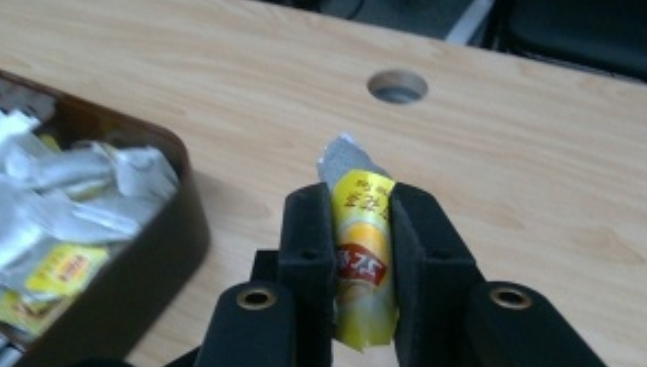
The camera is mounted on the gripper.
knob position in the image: no knob in this image
closer one (the point at column 251, row 245, the yellow packet near column 362, row 256): the yellow packet near column 362, row 256
